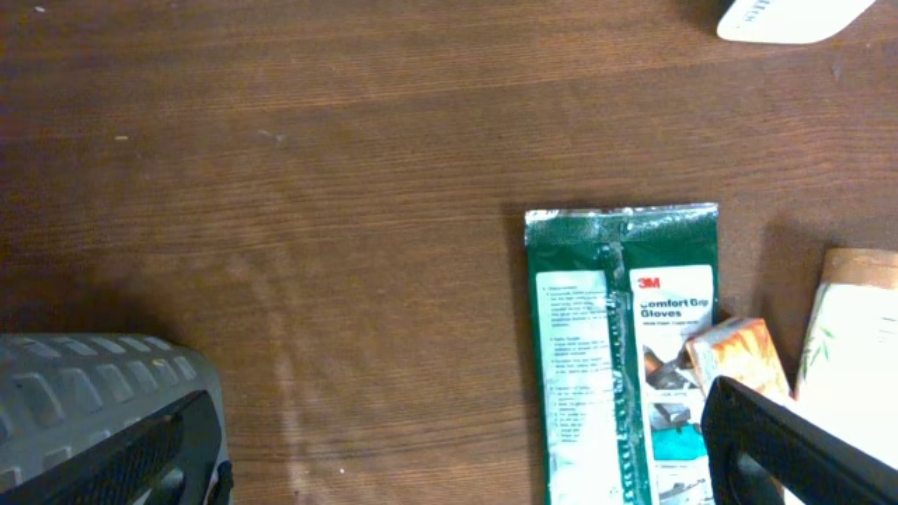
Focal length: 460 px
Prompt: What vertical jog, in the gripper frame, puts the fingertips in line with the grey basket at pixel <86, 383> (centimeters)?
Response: 8.3 centimeters down

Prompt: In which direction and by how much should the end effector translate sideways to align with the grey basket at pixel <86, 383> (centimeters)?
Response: 17.9 centimeters to the left

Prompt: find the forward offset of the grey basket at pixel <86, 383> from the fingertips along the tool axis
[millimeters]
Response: 99 millimeters

